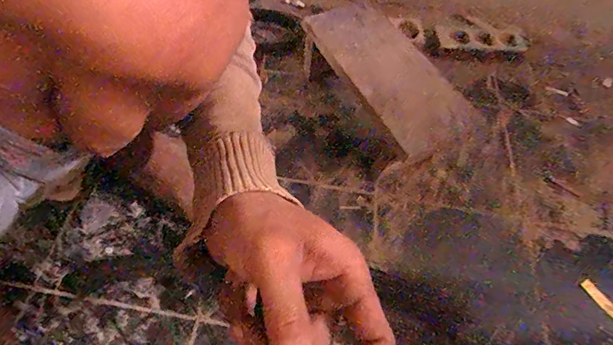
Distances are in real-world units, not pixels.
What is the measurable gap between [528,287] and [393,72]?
13.06 inches

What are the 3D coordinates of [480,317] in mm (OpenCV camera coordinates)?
(232, 193, 559)

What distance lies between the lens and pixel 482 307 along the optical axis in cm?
56.0

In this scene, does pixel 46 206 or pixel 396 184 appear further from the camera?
pixel 396 184

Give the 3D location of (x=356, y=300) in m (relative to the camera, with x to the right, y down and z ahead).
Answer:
(0.025, 0.067, 0.213)

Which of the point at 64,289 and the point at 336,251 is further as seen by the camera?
the point at 64,289

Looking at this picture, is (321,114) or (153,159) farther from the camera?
(321,114)

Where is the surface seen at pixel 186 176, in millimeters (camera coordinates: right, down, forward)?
(-153, 5, 481)

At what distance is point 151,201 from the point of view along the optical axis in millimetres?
487

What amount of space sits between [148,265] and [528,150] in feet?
1.75

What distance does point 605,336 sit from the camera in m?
0.50

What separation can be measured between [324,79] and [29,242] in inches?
17.87

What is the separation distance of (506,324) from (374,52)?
39.8 cm

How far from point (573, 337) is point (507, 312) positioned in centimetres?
7.0

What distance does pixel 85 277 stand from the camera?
1.489 ft

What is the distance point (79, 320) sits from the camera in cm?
43.1

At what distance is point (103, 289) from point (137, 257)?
51 mm

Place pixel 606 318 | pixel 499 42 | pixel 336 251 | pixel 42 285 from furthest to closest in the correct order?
1. pixel 499 42
2. pixel 606 318
3. pixel 42 285
4. pixel 336 251

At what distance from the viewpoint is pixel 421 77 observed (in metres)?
0.52

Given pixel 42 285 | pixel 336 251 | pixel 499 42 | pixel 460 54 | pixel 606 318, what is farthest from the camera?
pixel 460 54

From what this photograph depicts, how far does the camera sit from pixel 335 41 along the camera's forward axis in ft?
1.76

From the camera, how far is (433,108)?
0.52 m

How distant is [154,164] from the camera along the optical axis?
486mm
